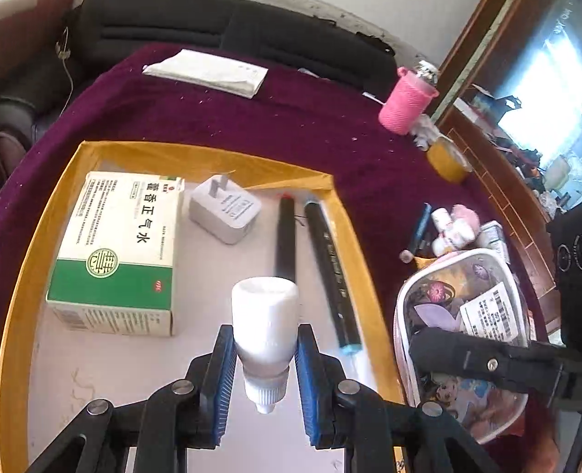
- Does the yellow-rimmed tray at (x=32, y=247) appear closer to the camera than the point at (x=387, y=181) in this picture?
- yep
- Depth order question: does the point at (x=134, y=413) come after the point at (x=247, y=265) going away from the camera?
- nope
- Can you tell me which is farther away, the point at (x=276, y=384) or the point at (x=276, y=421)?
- the point at (x=276, y=421)
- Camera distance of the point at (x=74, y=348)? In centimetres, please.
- 11.9 centimetres
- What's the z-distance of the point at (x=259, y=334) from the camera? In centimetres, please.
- 9.6 centimetres
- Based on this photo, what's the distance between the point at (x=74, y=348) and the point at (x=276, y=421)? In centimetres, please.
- 13.2 centimetres
